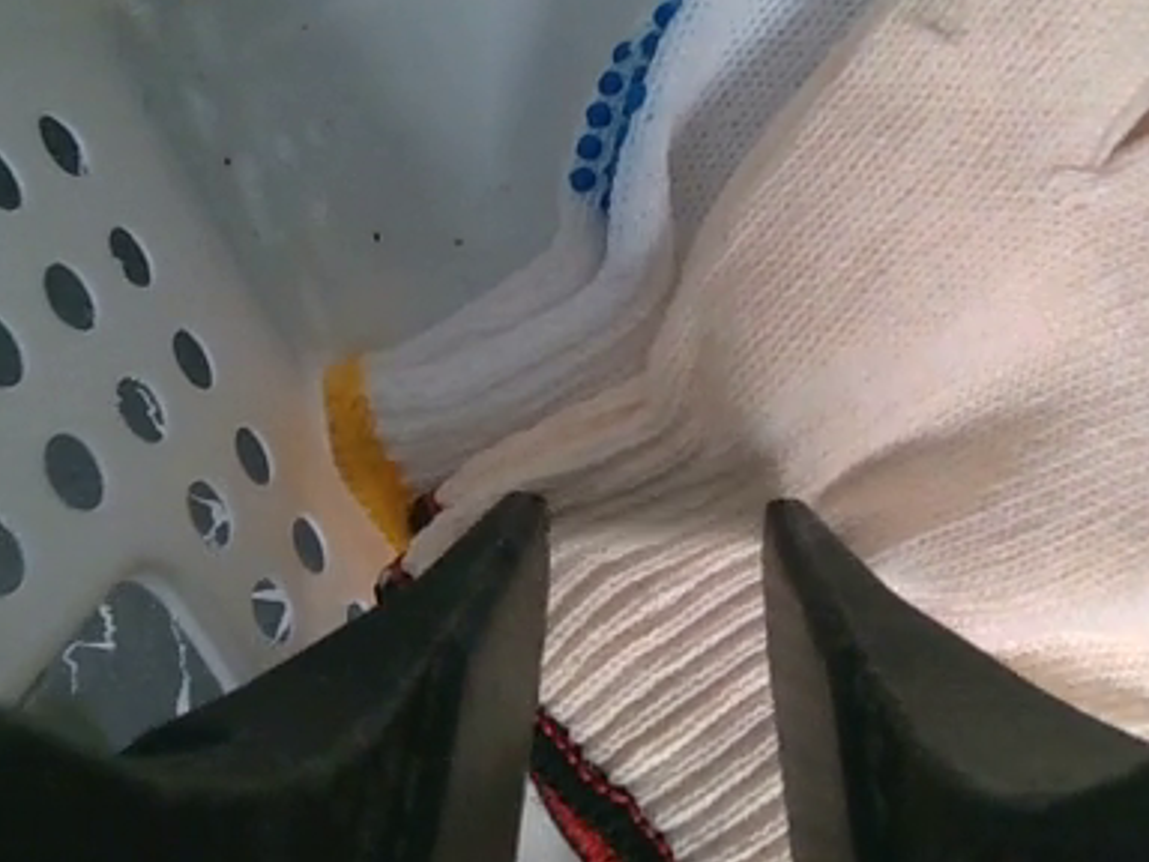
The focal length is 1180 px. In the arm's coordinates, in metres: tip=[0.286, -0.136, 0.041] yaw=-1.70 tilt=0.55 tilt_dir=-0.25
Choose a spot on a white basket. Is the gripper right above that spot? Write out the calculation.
White basket: pixel (240, 94)
Going straight down, the gripper lands at: (653, 522)
Error right in the picture ≈ -0.053 m
Error up in the picture ≈ 0.051 m
Picture right, in the arm's axes = (cos(yaw), sin(yaw)) = (cos(-1.70), sin(-1.70)) = (-0.129, -0.992)
Picture up, in the arm's axes = (-sin(yaw), cos(yaw)) = (0.992, -0.129)
Move = error right · picture right + error up · picture up = -0.053 · (-0.129, -0.992) + 0.051 · (0.992, -0.129) = (0.057, 0.046) m
Goal = tip + move = (0.286, -0.136) + (0.057, 0.046) = (0.343, -0.090) m
Length of the move = √(0.057² + 0.046²) = 0.073 m
Lined up (within 0.02 m)? 0.073 ≥ 0.02, so no
